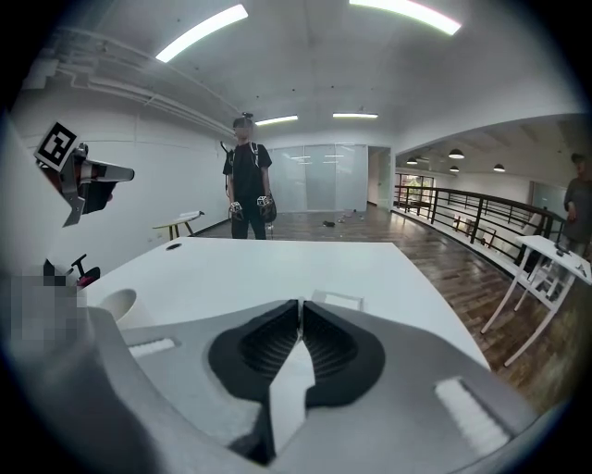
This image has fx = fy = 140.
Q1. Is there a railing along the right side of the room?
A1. Yes, a dark railing runs along the right side of the room.

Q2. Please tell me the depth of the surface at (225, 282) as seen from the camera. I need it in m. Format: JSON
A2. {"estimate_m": 0.25}

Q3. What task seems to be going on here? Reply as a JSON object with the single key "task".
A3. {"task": "using a gripper to hold or handle a thin white piece above a white table"}

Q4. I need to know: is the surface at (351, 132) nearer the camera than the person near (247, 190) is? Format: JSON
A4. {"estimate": false}

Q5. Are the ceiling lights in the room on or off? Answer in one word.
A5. On

